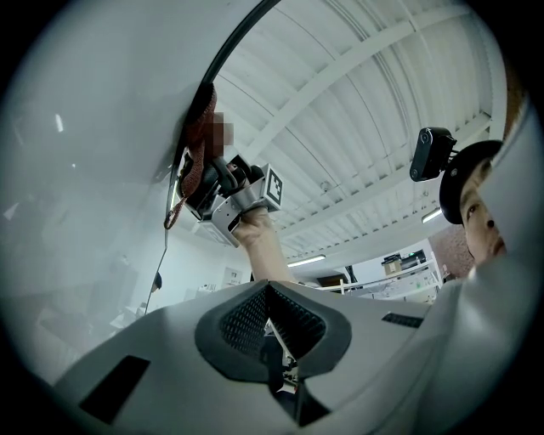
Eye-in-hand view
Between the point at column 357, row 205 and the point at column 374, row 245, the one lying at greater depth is the point at column 374, row 245.
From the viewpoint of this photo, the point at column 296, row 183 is 1.71 m away.
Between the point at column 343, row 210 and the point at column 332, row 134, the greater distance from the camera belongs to the point at column 343, row 210.
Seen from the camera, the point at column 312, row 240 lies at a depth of 3.11 m.
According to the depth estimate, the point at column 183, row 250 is 2.56 m from the camera.
